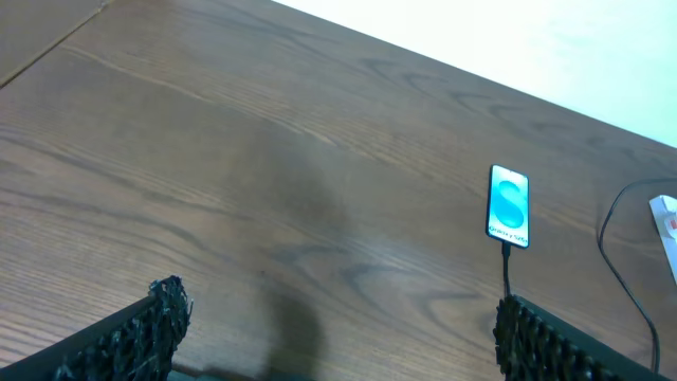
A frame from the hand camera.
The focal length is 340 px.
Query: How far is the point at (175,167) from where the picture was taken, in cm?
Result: 51.2
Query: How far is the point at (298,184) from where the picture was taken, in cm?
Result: 54.2
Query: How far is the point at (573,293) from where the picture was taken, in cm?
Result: 54.5
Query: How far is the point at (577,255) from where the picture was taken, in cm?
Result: 58.7
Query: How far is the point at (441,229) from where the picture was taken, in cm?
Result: 55.6
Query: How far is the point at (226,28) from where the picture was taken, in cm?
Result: 70.0
